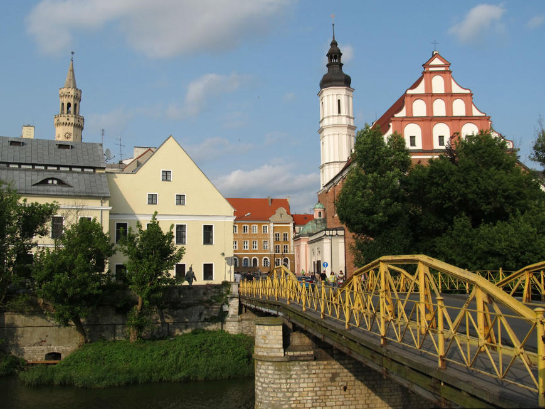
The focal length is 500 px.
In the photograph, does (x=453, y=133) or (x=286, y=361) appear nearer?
(x=286, y=361)

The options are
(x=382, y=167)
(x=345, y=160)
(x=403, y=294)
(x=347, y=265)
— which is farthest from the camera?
(x=345, y=160)

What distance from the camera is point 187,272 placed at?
112 ft

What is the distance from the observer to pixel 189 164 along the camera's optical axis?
36.6 meters

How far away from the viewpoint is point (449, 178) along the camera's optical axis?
2828 cm

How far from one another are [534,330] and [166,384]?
18.1 meters

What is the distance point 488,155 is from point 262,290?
15309 millimetres

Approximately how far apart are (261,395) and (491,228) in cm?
1423

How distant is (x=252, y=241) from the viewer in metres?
77.8

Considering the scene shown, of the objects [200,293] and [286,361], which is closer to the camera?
[286,361]

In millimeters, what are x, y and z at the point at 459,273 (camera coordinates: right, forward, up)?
(2785, 7442, -1024)

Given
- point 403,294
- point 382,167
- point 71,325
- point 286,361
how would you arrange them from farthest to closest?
point 382,167 → point 71,325 → point 403,294 → point 286,361

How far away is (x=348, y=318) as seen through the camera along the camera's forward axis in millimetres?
11788

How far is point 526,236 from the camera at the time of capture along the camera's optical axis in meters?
22.2

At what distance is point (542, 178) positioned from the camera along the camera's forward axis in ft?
115

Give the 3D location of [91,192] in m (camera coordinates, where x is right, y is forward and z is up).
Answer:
(-11.80, 32.67, 0.76)

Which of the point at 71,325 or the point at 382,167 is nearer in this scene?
the point at 71,325

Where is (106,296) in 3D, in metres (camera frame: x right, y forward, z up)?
(-9.33, 28.04, -5.16)

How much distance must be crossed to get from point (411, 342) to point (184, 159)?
29.0 metres

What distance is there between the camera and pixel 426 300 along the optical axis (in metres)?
8.62

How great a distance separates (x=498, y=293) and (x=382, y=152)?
2622 cm

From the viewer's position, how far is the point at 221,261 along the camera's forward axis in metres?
36.4

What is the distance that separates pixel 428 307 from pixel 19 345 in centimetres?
2482
